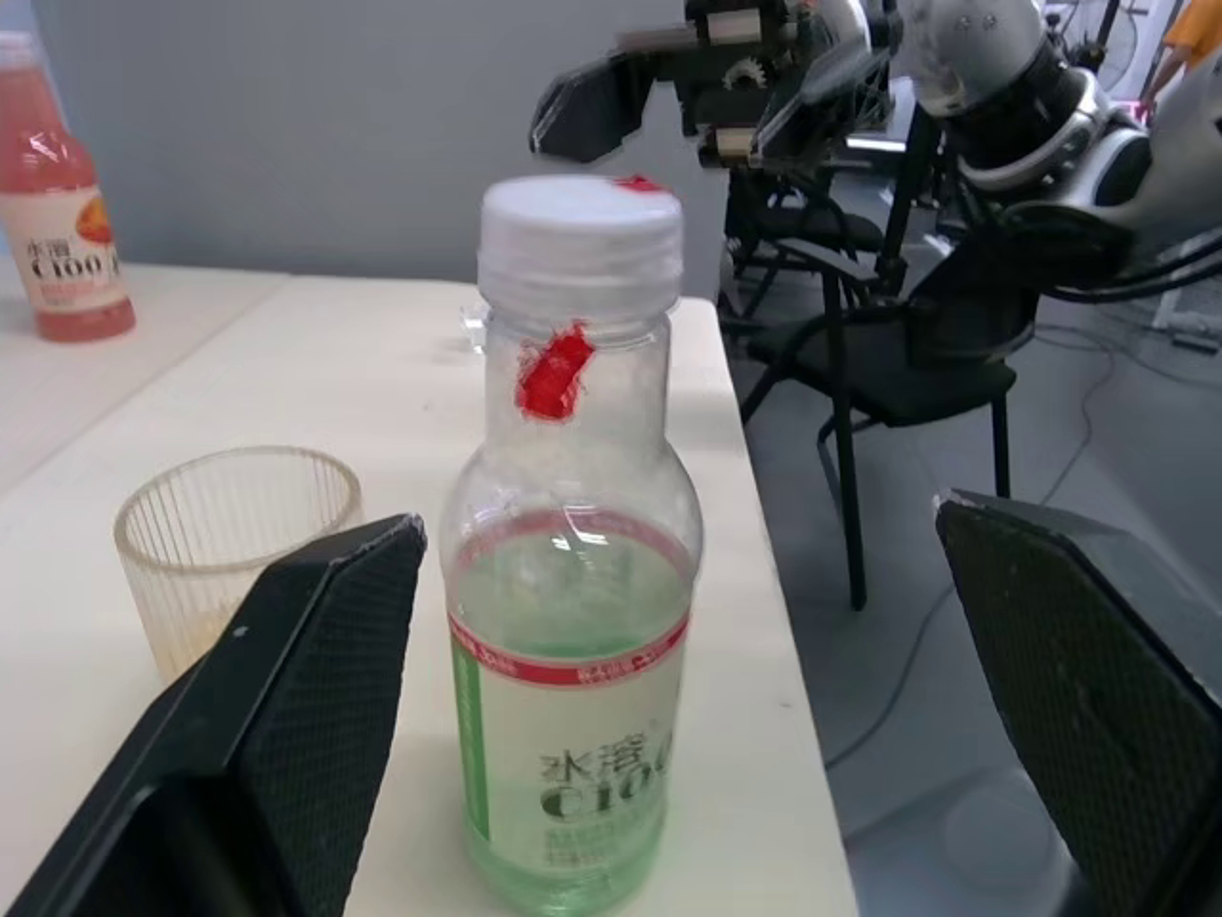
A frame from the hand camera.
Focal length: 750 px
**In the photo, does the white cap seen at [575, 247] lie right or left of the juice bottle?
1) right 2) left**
1

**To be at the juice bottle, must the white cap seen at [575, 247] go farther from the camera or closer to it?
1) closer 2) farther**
2

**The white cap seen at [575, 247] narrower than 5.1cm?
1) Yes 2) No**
1

